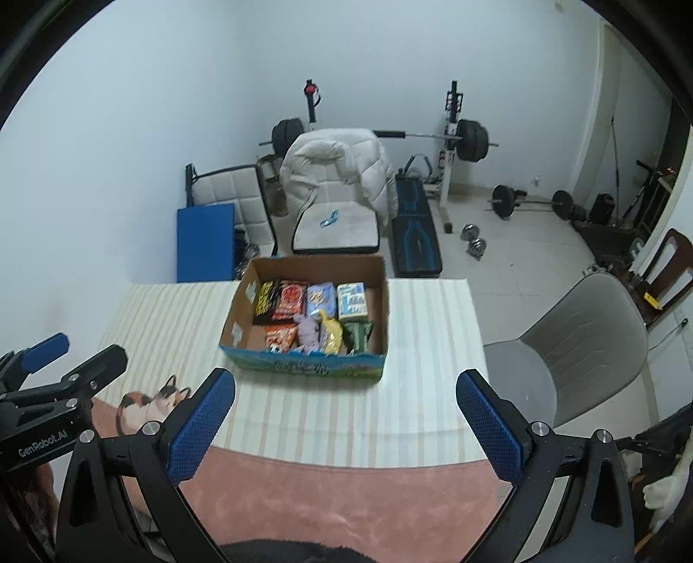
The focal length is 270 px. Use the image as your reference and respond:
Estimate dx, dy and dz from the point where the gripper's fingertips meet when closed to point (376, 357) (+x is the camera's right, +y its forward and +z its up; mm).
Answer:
(45, 283, -65)

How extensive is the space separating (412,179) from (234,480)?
1.98 meters

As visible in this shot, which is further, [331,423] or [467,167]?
[467,167]

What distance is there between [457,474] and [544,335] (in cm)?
60.7

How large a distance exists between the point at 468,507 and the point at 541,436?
442 mm

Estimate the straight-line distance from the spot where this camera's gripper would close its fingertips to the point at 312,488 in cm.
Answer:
38.8

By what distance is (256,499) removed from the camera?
35.1cm

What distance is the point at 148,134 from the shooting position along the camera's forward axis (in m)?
0.66

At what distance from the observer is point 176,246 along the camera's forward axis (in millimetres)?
971

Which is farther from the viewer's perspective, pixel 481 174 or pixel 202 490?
pixel 481 174

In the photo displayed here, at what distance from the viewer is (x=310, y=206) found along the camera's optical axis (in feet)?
4.34

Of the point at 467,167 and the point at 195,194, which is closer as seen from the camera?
the point at 195,194

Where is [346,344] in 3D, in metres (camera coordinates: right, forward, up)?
(-0.001, 0.497, -0.096)

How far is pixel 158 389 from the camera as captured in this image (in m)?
0.49

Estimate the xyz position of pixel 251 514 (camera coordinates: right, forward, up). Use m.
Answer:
(-0.170, 0.332, -0.395)

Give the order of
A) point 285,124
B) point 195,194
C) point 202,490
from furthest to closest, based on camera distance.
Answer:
point 285,124 > point 195,194 > point 202,490

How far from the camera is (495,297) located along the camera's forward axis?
137.1 cm

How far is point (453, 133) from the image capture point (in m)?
1.39

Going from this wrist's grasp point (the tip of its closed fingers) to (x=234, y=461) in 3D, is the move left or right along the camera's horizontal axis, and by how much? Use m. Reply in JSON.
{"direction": "left", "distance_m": 0.212}

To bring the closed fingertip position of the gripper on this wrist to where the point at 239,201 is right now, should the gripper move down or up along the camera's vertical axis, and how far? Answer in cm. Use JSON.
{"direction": "up", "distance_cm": 43.0}

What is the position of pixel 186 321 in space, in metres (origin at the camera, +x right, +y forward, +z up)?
(-0.418, 0.605, -0.075)

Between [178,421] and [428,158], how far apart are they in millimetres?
2078

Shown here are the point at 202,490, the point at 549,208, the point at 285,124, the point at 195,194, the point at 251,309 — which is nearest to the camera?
the point at 202,490

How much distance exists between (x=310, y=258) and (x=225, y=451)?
0.44 m

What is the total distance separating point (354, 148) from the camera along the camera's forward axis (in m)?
1.11

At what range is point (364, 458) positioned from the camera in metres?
0.40

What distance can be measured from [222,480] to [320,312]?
1.306 feet
